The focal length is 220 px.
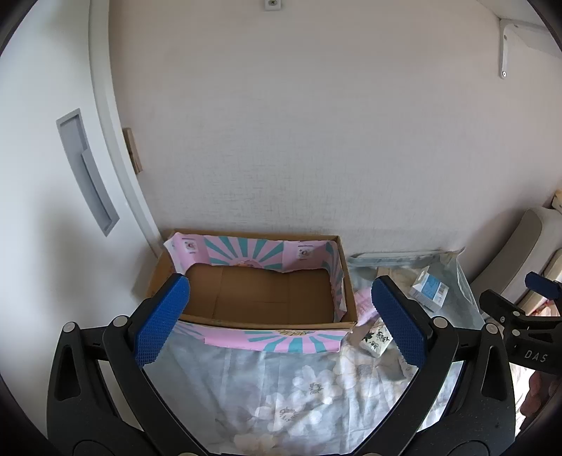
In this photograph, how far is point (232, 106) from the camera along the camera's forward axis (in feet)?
0.893

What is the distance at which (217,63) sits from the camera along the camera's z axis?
0.226 m

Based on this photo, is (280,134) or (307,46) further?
(280,134)

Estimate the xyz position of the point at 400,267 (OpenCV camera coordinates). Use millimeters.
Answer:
(284, 98, 445)

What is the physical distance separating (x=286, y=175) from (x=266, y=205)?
67 mm

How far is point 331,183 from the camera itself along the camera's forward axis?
0.372 m

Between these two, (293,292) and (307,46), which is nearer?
(307,46)

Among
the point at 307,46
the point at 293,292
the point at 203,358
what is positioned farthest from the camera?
the point at 293,292

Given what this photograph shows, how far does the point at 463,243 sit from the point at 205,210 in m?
0.758

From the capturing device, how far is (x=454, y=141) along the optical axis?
0.322m

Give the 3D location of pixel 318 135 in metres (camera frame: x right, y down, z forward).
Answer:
(0.061, -0.141, 0.315)

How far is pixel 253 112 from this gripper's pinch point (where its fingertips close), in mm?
253

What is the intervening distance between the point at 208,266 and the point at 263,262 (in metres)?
0.123

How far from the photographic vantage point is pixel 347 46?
8.64 inches

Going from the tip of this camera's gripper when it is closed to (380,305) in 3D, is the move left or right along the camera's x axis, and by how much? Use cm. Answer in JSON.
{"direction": "right", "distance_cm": 5.0}

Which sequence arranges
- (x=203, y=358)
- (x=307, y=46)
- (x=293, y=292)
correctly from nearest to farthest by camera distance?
(x=307, y=46) → (x=203, y=358) → (x=293, y=292)

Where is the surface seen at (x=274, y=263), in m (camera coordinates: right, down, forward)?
(-0.009, 0.076, 0.431)

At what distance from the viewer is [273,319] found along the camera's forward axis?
0.361 meters

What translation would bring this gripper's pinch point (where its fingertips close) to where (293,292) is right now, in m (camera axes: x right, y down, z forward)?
(0.028, 0.093, 0.272)

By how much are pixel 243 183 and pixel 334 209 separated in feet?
0.593

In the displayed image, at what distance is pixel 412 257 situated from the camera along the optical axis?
0.463 m

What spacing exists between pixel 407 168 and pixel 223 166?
34.3cm

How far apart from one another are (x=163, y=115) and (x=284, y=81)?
0.185m

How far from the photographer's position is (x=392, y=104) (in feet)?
0.923

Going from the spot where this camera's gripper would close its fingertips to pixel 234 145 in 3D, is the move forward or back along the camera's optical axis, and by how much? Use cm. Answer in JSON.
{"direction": "forward", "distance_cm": 18.0}

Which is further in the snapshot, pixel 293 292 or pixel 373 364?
pixel 293 292

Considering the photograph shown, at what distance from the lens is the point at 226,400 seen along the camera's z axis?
0.246m
